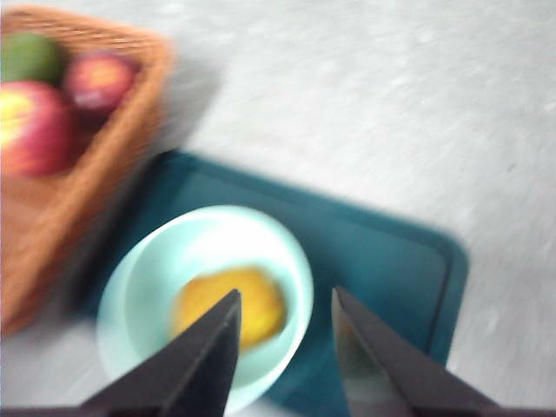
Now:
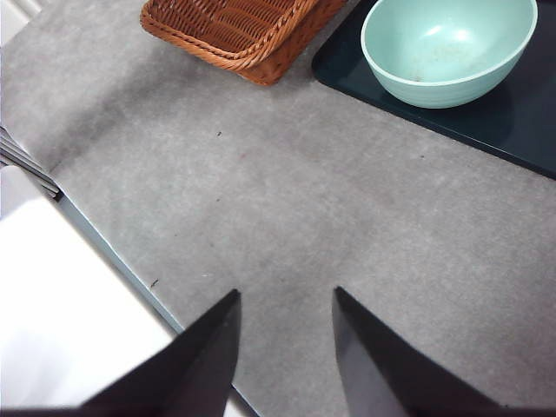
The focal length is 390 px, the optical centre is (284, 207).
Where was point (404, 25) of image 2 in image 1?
[173, 265]
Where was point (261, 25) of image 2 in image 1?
out of view
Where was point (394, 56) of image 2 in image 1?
[169, 305]
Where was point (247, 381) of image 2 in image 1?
out of view
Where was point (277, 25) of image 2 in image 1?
out of view
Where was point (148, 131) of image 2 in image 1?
out of view
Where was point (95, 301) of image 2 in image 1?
out of view
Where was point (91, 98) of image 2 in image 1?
out of view
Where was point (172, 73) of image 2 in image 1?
out of view
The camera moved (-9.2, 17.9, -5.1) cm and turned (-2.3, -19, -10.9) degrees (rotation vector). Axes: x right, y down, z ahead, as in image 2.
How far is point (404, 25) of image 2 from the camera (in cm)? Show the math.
Same point in image 1: (173, 265)
Lens distortion: small
Without the rotation = (173, 265) rotated by (2.3, 19, 10.9) degrees = (298, 238)
Disparity in y = 238 - 25 = 213 px
Pixels from centre = 238 - 207 = 31 px
Depth = (focal length * move down - pixels from centre * move ahead) / disparity = (390 * 17.9 - 31 * (-5.1)) / 213 = (6981 - (-158.1)) / 213 = 7139.1 / 213 = 33.5 cm
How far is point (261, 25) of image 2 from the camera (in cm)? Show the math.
Same point in image 1: out of view, so can't triangulate
Depth ~ 43.5 cm
